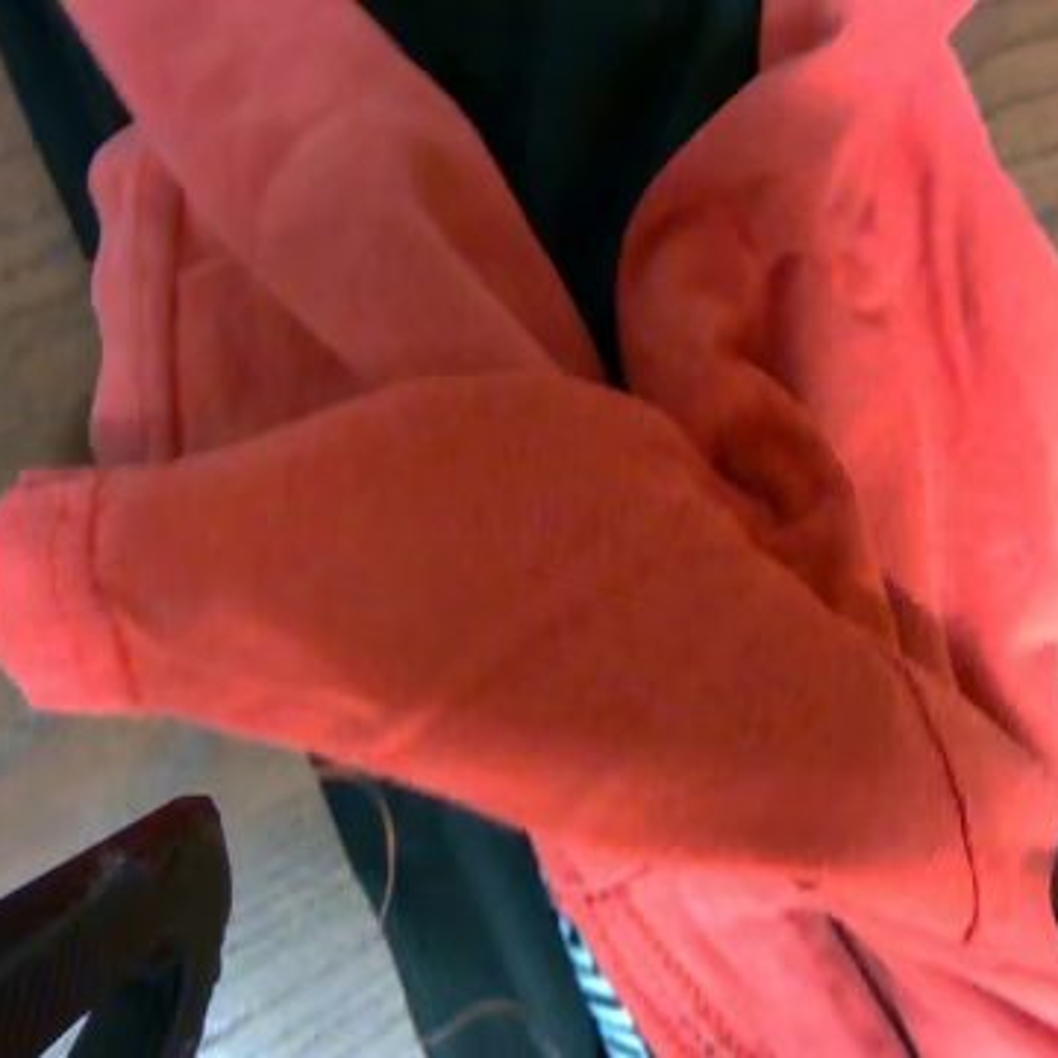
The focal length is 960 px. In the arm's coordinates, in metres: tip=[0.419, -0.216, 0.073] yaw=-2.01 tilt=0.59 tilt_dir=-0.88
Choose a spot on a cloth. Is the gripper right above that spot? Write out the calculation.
Cloth: pixel (674, 615)
Spot straight below the gripper: (575, 820)
Error right in the image ~ 0.011 m
Error up in the image ~ 0.026 m
Image right, in the arm's axes = (cos(yaw), sin(yaw)) = (cos(-2.01), sin(-2.01)) = (-0.425, -0.905)
Image up, in the arm's axes = (-sin(yaw), cos(yaw)) = (0.905, -0.425)
Move = error right * image right + error up * image up = 0.011 * (-0.425, -0.905) + 0.026 * (0.905, -0.425) = (0.019, -0.021) m
Target = tip + move = (0.419, -0.216) + (0.019, -0.021) = (0.438, -0.237) m
Length of the move = sqrt(0.019**2 + (-0.021)**2) = 0.028 m
Lined up (within 0.02 m)? 0.028 >= 0.02, so no
